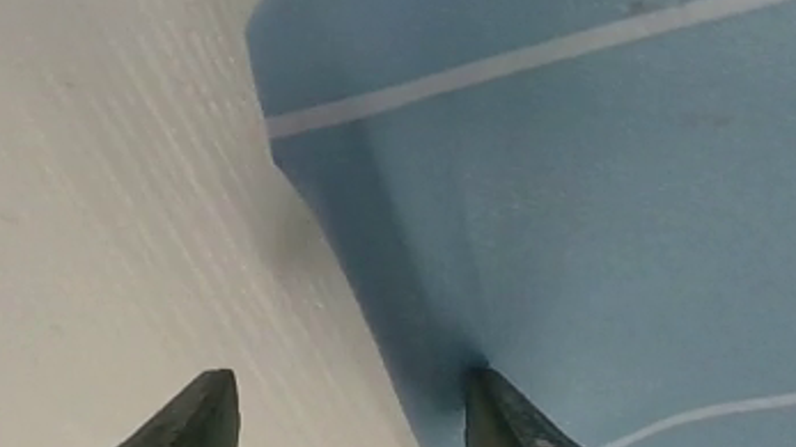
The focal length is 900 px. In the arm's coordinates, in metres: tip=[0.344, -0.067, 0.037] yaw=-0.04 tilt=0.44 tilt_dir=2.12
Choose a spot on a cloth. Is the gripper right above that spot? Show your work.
Cloth: at (664, 44)
Going straight down, the gripper lands at: (375, 323)
Error right in the picture ≈ 0.044 m
Error up in the picture ≈ 0.055 m
Picture right, in the arm's axes = (cos(yaw), sin(yaw)) = (cos(-0.04), sin(-0.04)) = (0.999, -0.040)
Picture up, in the arm's axes = (-sin(yaw), cos(yaw)) = (0.040, 0.999)
Move = error right * picture right + error up * picture up = 0.044 * (0.999, -0.040) + 0.055 * (0.040, 0.999) = (0.046, 0.053) m
Target = tip + move = (0.344, -0.067) + (0.046, 0.053) = (0.390, -0.014) m
Distance to move = sqrt(0.046^2 + 0.053^2) = 0.070 m
Lined up (within 0.02 m)? 0.070 >= 0.02, so no
